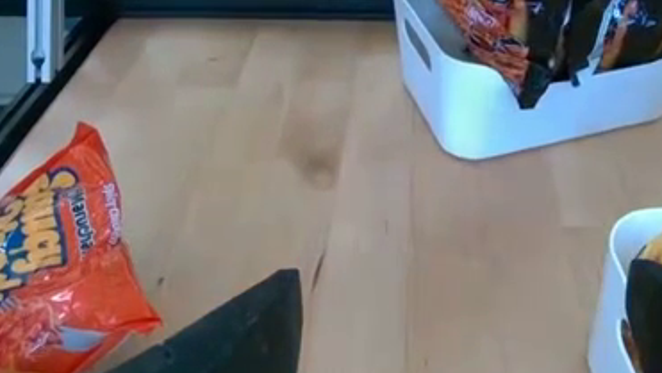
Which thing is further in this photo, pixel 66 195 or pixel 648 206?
pixel 648 206

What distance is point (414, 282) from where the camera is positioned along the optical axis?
0.318 metres

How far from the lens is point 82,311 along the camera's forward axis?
0.820 feet

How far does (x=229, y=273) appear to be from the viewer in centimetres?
33.6

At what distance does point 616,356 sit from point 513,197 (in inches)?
5.58

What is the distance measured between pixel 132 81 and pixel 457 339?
343 millimetres

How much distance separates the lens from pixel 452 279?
12.46 inches

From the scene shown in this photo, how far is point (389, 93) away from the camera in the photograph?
0.449m

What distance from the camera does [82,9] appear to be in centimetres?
55.4

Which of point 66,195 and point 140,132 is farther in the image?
point 140,132

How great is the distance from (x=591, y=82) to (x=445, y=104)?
0.316 ft

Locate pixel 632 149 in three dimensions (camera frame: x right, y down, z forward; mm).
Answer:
(210, -26, 380)

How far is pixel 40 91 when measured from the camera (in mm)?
480

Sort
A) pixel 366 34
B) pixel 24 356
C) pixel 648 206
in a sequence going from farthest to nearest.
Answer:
pixel 366 34, pixel 648 206, pixel 24 356

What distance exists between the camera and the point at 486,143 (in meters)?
0.378

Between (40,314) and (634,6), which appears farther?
(634,6)

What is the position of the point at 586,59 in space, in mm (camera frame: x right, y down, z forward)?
(158, -79, 342)

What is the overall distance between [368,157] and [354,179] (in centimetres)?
2.3

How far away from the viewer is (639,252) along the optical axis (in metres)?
0.241

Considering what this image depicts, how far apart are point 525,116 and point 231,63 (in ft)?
0.830

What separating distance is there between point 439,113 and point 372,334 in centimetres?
15.7

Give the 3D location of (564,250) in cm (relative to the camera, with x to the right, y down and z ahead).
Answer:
(13.7, 3.7, 32.3)

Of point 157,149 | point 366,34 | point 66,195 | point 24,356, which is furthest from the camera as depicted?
point 366,34
